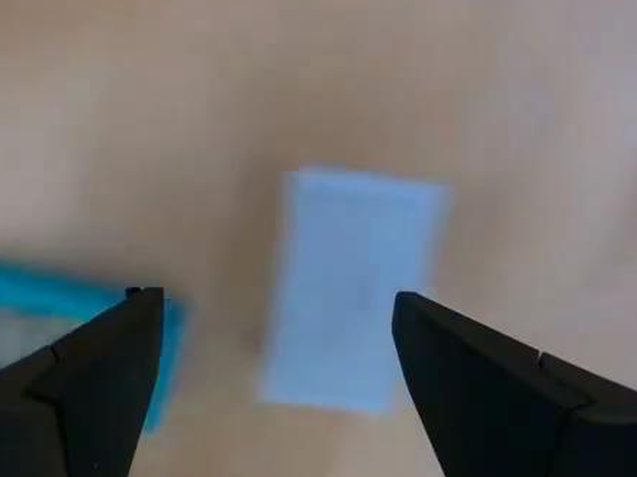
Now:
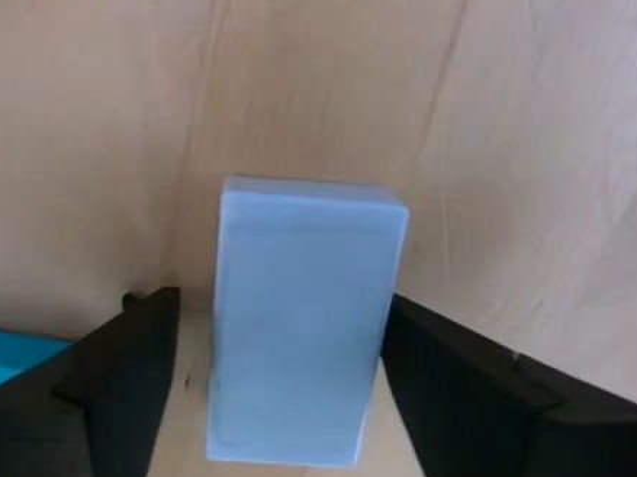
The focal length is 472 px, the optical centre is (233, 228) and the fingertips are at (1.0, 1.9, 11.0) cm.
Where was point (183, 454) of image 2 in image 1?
[239, 400]
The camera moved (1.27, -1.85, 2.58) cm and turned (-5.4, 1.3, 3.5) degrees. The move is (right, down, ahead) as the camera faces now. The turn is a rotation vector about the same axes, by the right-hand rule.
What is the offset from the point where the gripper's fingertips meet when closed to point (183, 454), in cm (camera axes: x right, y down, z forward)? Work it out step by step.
Match in image 1: (239, 400)
Lens distortion: small
Corrected for the turn = (239, 400) rotated by (5.4, -1.3, -3.5) degrees = (237, 351)
Parallax in y = 351 - 454 = -103 px
Pixels from centre = 351 - 228 = 123 px
Depth = (focal length * move down - pixels from centre * move ahead) / parallax = (472 * (-1.85) - 123 * 2.58) / (-103) = (-873.2 - 317.34) / (-103) = -1190.54 / (-103) = 11.6 cm
Right of the camera = (x - centre x) * depth / focal length = (183 - 233) * 11.6 / 472 = -1.2 cm
Down from the camera = (y - centre y) * depth / focal length = (454 - 228) * 11.6 / 472 = 5.6 cm
From the fingertips = (right, down, depth) - fingertips = (-1.2, 5.6, 11.6) - (1.0, 1.9, 11.0) = (-2.2, 3.7, 0.6) cm
Between the fingers? no
